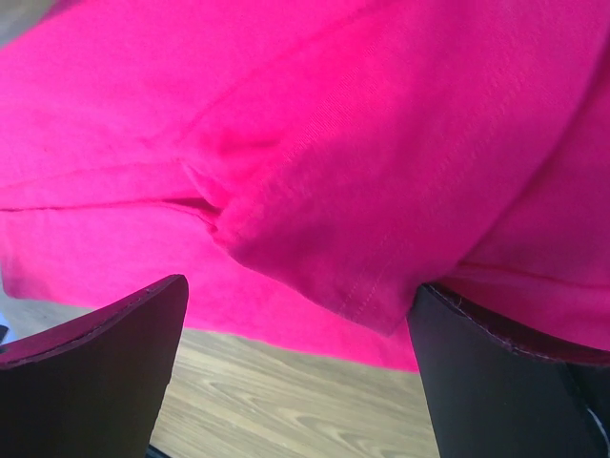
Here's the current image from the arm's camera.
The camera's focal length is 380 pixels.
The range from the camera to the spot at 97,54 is 20.3 cm.
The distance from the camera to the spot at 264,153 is 16.9 cm.
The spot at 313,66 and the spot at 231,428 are 33.1 cm apart.
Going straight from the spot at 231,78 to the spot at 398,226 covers 10.0 cm.
